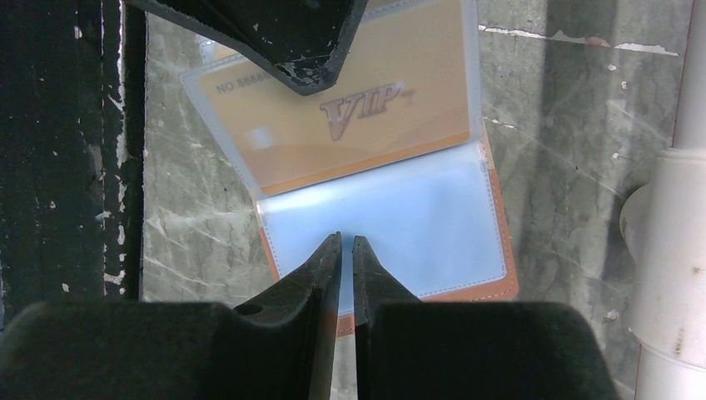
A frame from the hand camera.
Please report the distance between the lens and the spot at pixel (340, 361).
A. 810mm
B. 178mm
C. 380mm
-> B
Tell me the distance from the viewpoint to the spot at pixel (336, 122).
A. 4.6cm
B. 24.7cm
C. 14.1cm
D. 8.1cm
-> C
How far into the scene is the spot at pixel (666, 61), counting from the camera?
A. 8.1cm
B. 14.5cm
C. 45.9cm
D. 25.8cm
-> B
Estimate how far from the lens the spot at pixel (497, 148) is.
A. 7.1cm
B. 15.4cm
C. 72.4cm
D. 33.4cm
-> B
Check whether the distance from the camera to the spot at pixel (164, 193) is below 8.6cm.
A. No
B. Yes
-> A
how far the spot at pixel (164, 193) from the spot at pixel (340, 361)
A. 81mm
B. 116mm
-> B
